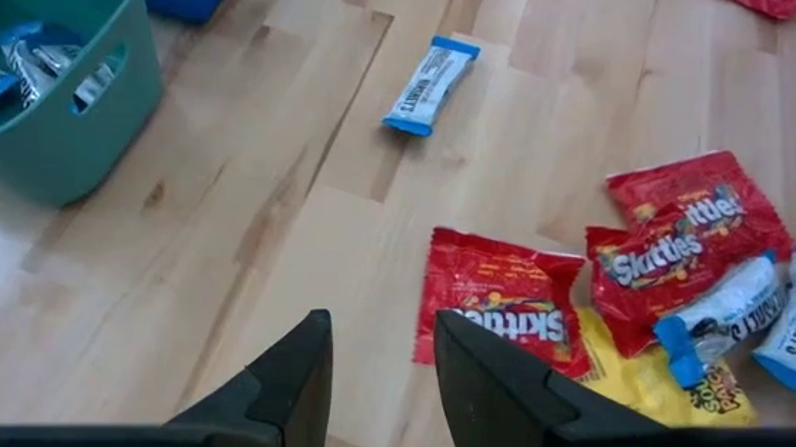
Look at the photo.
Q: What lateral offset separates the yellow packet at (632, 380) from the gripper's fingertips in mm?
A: Right by 126mm
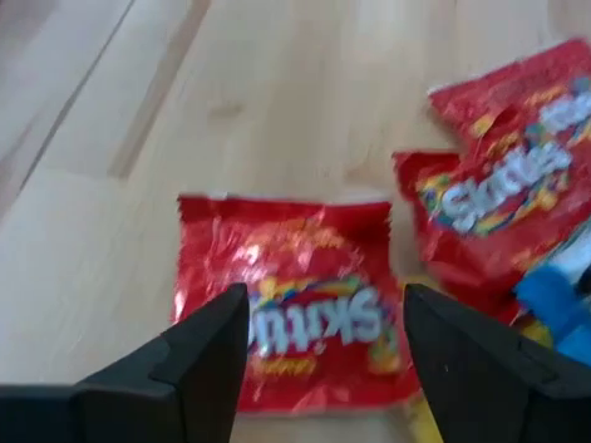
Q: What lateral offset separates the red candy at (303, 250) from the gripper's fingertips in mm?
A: Left by 6mm
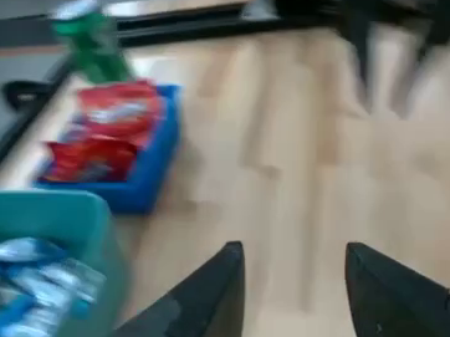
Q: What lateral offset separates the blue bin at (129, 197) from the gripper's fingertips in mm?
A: Left by 131mm
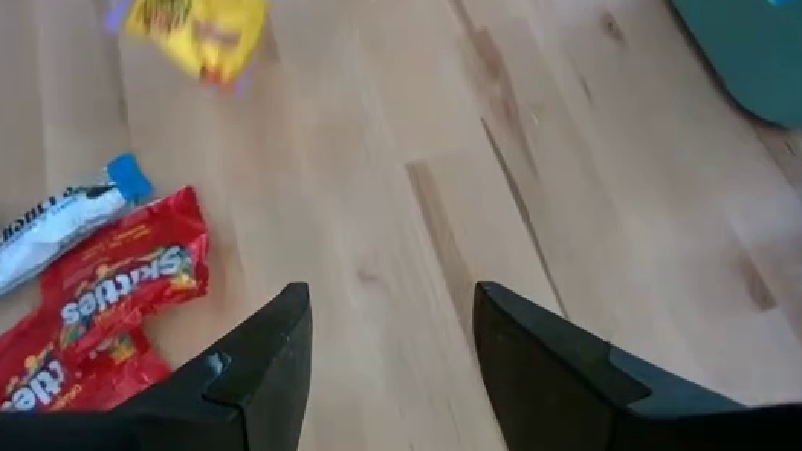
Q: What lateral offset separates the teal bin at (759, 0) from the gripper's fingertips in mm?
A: Right by 151mm
